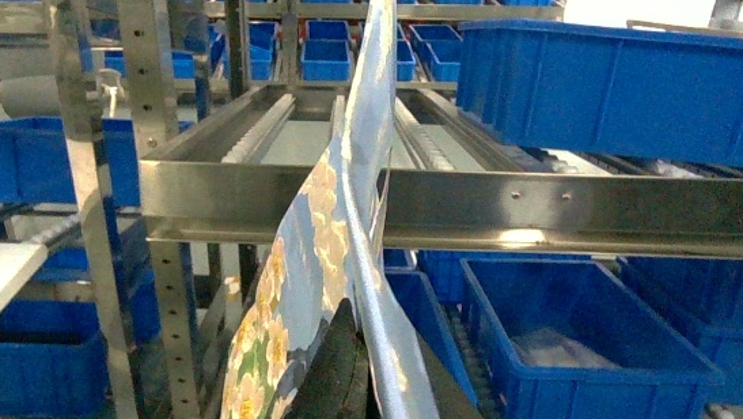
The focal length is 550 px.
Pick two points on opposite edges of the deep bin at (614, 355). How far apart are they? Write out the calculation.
Real size ≈ 38.3 cm
Edge pixels: (483, 353), (705, 358)
Size in pixels = √((705 − 483)² + (358 − 353)²) = 222 px
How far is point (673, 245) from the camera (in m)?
0.65
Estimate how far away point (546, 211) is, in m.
0.64
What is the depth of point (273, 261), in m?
0.15
